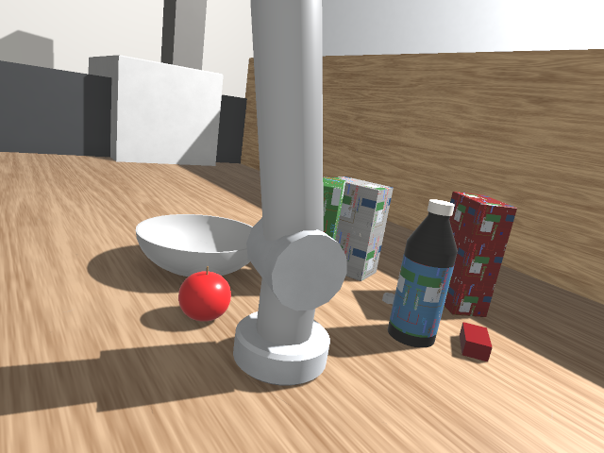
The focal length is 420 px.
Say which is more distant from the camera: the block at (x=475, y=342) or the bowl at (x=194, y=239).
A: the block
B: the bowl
B

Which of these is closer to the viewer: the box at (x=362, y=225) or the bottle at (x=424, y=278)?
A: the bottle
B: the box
A

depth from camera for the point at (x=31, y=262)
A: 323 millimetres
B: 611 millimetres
B

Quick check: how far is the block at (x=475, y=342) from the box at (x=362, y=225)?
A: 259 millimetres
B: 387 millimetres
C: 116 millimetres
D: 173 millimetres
A

